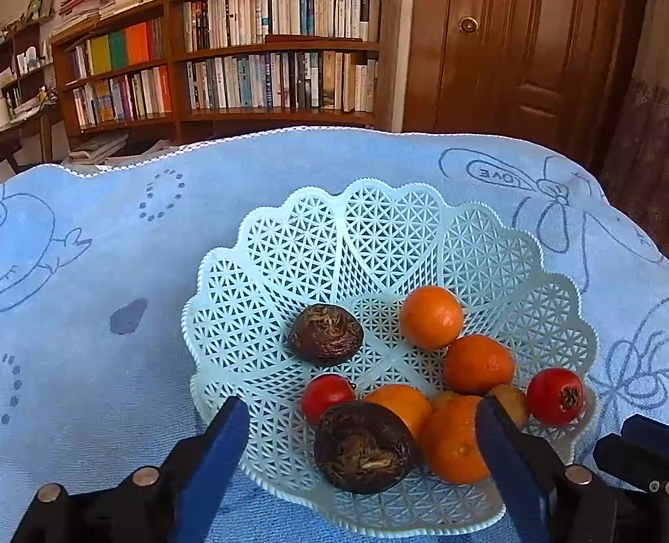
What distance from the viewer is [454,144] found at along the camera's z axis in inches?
17.11

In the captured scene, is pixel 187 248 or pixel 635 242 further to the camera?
pixel 635 242

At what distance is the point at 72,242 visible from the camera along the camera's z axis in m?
0.308

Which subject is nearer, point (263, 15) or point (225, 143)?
point (225, 143)

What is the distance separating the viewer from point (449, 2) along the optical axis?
3.300 feet

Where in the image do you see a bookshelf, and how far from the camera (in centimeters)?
(256,70), 119.7 centimeters

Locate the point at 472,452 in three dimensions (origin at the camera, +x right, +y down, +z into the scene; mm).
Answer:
(56, 73, 129)

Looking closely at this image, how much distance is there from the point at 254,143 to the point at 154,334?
26.0cm

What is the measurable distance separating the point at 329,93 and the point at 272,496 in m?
1.268

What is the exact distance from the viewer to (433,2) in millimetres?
1025

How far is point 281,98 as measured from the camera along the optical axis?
1.245 m

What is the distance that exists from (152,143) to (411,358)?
1.749 m

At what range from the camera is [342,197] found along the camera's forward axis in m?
0.248

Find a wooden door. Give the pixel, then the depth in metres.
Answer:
[513, 23], 0.974 metres

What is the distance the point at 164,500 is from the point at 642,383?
29.6cm

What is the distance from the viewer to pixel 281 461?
0.135m

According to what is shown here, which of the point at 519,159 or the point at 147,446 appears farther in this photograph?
the point at 519,159

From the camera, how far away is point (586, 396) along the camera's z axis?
0.465ft

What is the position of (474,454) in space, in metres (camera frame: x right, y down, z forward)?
(0.056, 0.074, 0.129)

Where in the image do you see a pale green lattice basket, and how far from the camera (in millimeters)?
(363, 238), 256 millimeters
